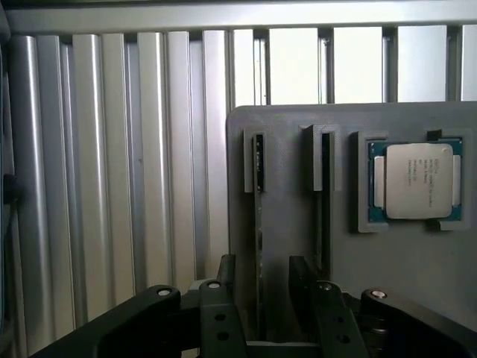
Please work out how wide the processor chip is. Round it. Around 0.04 m.
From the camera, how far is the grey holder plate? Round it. Around 0.18 m.
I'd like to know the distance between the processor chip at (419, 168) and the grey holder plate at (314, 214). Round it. Around 0.06 m.
